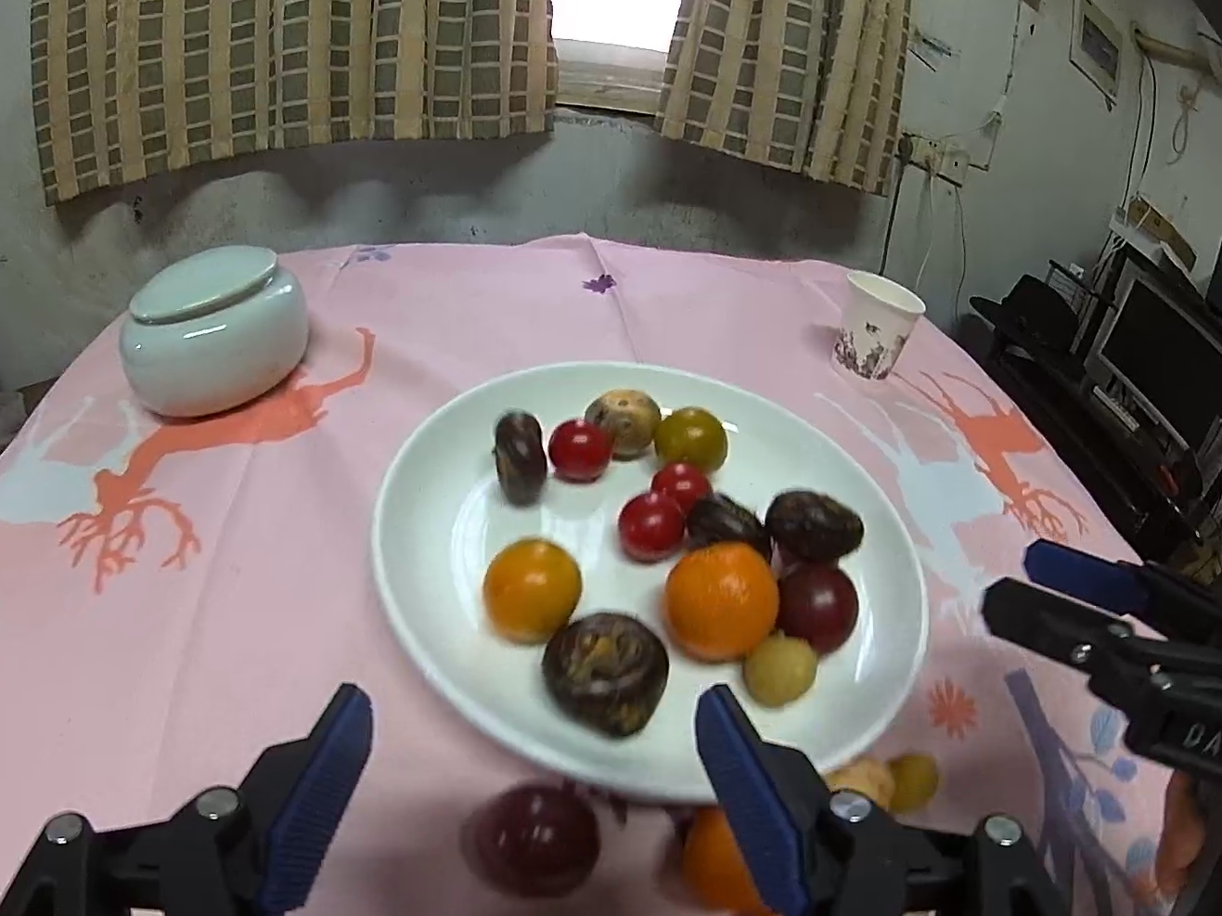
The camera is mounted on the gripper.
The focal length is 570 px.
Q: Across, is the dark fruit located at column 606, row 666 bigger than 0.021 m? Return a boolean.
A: True
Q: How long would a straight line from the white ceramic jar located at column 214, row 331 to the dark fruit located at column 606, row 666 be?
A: They're about 0.293 m apart.
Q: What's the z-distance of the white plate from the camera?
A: Looks like 0.261 m.
